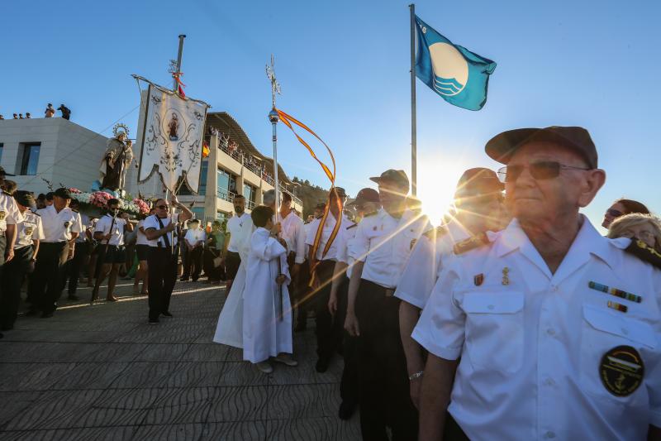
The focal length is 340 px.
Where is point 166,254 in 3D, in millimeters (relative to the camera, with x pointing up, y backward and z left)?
(-593, -5902, 2873)

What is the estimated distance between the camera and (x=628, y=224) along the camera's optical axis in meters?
1.98

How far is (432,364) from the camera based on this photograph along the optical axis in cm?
151

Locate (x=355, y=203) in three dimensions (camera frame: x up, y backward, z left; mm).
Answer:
(226, -4617, -345)

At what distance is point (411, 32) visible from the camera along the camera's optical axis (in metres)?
5.84

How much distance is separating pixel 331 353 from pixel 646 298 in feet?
11.7

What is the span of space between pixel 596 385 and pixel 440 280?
2.07 feet

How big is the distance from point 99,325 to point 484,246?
6.04m

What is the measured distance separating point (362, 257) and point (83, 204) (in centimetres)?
1036

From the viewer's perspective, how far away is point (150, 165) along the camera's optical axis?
942 centimetres

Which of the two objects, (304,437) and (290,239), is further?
(290,239)

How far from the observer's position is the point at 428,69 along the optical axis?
641 cm

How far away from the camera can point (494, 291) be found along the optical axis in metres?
1.33

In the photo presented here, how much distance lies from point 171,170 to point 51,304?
4864mm

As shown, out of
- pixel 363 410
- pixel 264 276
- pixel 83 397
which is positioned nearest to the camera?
pixel 363 410

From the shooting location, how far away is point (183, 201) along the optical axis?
2461cm

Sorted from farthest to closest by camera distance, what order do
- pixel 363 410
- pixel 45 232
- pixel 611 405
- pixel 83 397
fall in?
pixel 45 232, pixel 83 397, pixel 363 410, pixel 611 405

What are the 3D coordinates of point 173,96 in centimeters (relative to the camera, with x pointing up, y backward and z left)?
(365, -992, 461)

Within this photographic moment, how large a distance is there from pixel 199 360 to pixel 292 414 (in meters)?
1.71

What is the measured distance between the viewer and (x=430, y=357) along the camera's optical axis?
1522mm

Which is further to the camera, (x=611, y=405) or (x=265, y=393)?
(x=265, y=393)

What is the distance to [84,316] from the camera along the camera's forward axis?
5.90 metres

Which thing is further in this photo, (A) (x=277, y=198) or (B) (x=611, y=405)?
(A) (x=277, y=198)
